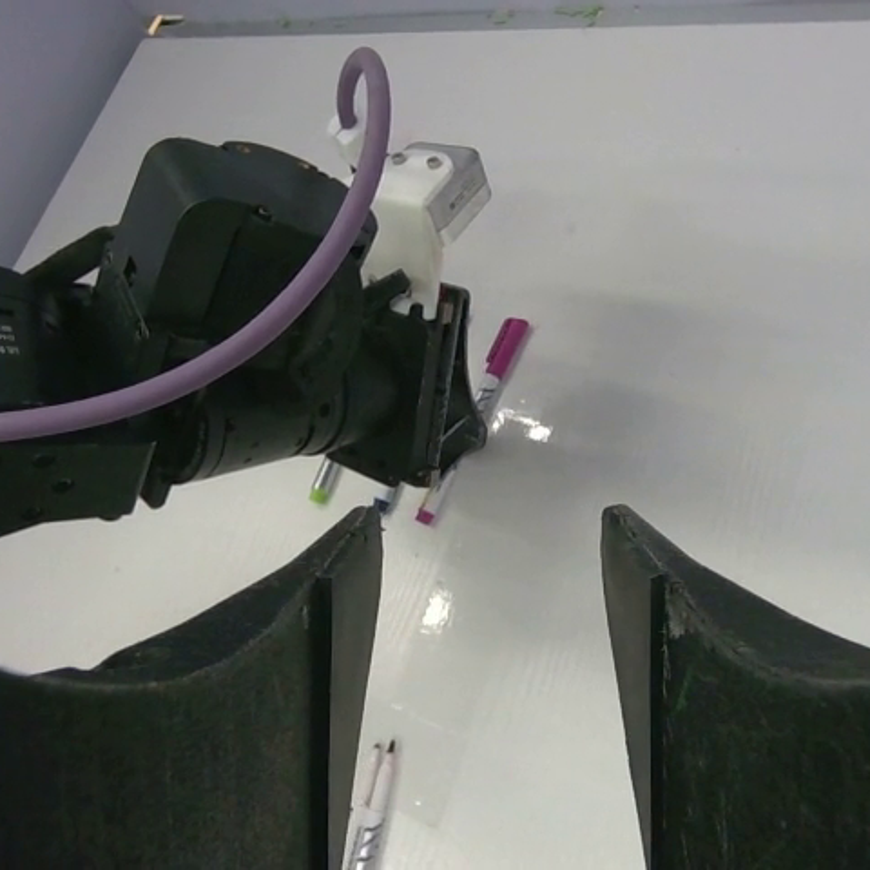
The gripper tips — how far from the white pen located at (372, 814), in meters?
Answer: 0.296 meters
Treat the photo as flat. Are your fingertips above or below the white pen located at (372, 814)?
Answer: above
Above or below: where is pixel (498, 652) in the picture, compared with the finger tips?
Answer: below
